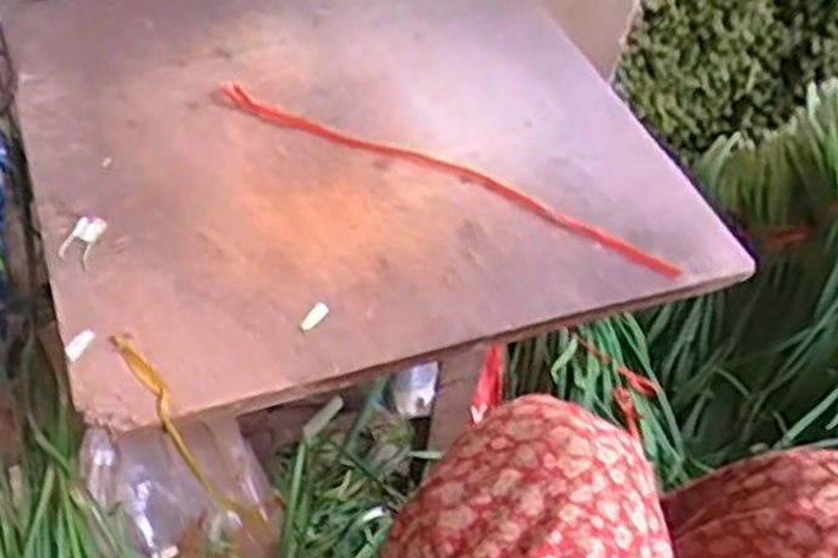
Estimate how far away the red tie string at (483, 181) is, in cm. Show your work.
Opposite edges: (221, 90), (681, 270)
Physical span ≈ 33.5 cm
Span in pixels = sqrt((681 - 221)^2 + (270 - 90)^2) = 494 px
Focal length ≈ 850 px
Distance from the camera = focal length * physical span / span in pixels = 850 * 33.5 / 494 = 57.6 cm
